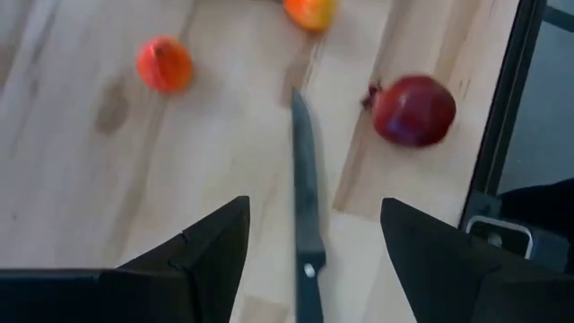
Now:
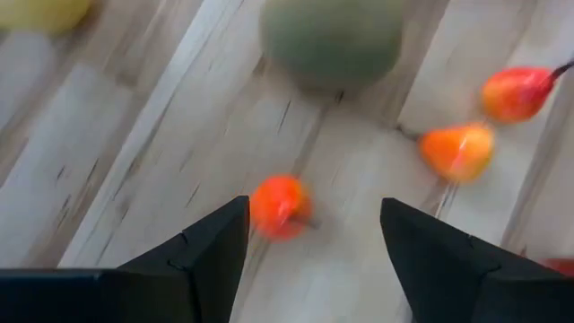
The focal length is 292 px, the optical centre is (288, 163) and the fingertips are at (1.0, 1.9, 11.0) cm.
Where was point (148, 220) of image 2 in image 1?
[58, 96]
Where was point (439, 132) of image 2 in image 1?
out of view
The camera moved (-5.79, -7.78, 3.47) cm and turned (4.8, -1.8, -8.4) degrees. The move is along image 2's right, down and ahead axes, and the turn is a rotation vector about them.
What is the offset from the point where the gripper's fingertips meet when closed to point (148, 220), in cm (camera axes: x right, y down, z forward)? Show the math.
In image 1: (58, 96)
Lens distortion: small
Corrected for the turn = (58, 96) rotated by (-4.8, 1.8, 8.4) degrees = (87, 92)
Shift in y = 92 - 220 = -128 px
Pixels from centre = 92 - 163 = -71 px
Depth = (focal length * move down - pixels from centre * move ahead) / shift = (292 * (-7.78) - (-71) * 3.47) / (-128) = (-2271.76 - (-246.37)) / (-128) = -2025.39 / (-128) = 15.8 cm
Right of the camera = (x - centre x) * depth / focal length = (148 - 288) * 15.8 / 292 = -7.6 cm
Down from the camera = (y - centre y) * depth / focal length = (220 - 163) * 15.8 / 292 = 3.1 cm
Offset = (right, down, depth) - fingertips = (-7.6, 3.1, 15.8) - (1.0, 1.9, 11.0) = (-8.6, 1.2, 4.8) cm
Between the fingers? no
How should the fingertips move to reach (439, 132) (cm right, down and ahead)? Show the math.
In image 1: out of view, so can't triangulate
Estimated depth: about 15.9 cm
Right of the camera = (x - centre x) * depth / focal length = (439 - 288) * 15.9 / 292 = 8.2 cm
Down from the camera = (y - centre y) * depth / focal length = (132 - 163) * 15.9 / 292 = -1.7 cm
Offset = (right, down, depth) - fingertips = (8.2, -1.7, 15.9) - (1.0, 1.9, 11.0) = (7.2, -3.6, 4.9) cm
Between the fingers? no
